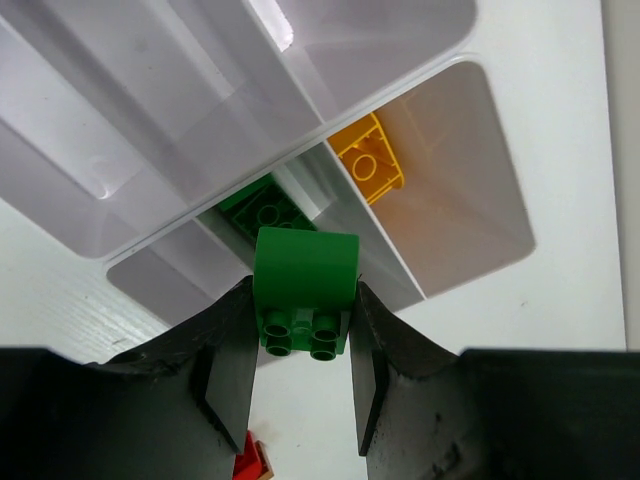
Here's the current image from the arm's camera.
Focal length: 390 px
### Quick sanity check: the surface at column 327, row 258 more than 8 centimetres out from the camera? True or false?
true

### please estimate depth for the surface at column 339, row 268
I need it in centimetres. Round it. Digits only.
13

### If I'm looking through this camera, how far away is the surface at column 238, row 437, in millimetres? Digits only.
106

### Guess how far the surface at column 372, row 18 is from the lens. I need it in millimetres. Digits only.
141

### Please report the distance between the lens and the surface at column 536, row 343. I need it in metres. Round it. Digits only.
0.48

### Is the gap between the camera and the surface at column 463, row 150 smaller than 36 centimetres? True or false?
true

